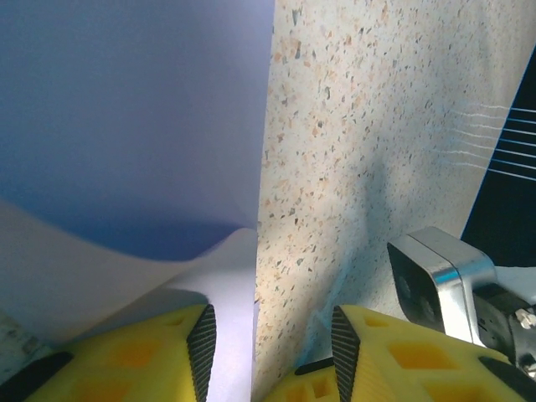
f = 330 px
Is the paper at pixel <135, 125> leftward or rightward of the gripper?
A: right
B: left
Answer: B
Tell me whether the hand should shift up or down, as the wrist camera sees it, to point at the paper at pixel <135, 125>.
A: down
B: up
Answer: B
